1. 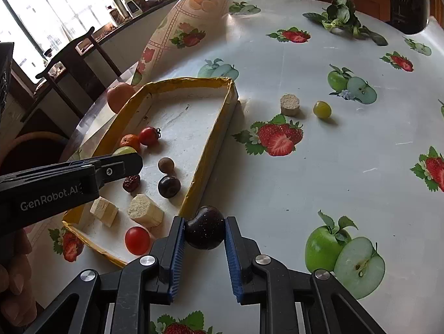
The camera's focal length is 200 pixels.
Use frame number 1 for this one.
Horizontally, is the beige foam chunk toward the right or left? left
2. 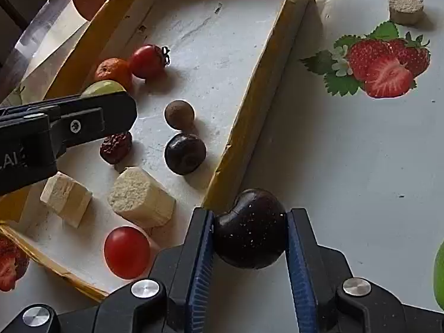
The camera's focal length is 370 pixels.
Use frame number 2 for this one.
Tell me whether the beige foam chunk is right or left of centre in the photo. left
